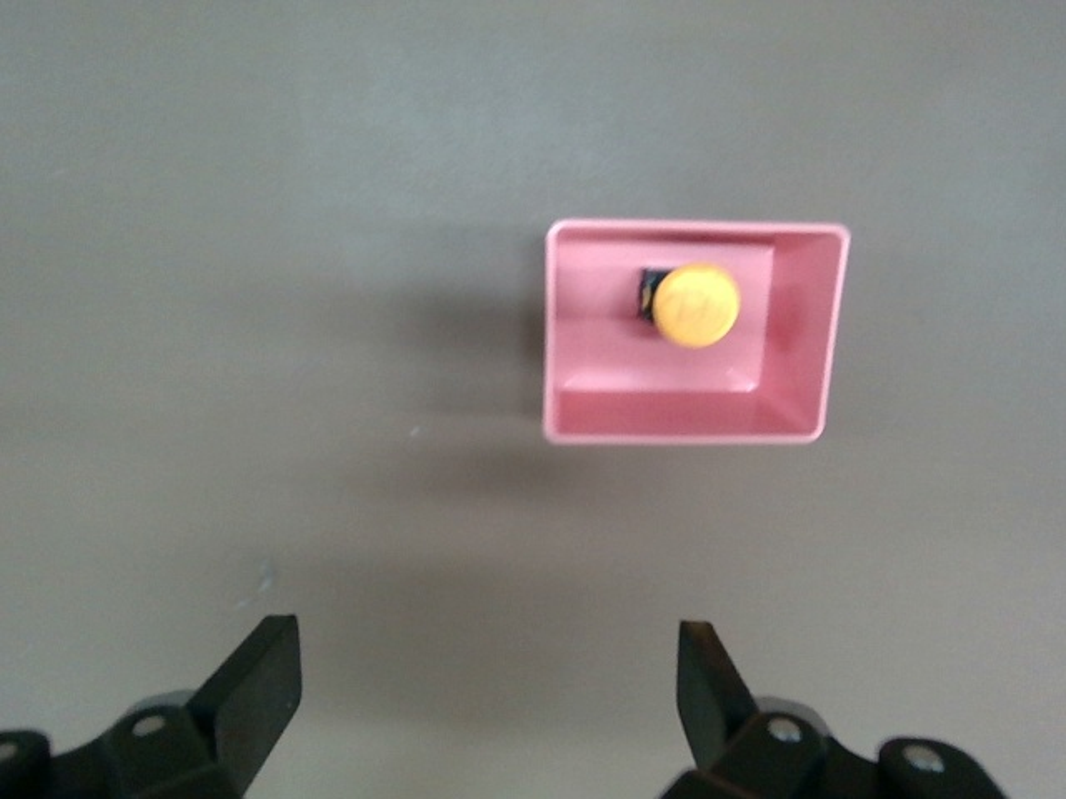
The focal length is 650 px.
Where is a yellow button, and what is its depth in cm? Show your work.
Pixel: (697, 298)
Endpoints: (653, 305), (738, 305)
Size in the image = 738 - 653 = 85 px
Real size ≈ 4.0 cm
Depth = focal length × real size / size in the image = 650 × 4.0 / 85 = 30.6 cm
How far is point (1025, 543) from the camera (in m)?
0.436
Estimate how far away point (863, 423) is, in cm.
40.8
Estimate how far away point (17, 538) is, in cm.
40.4
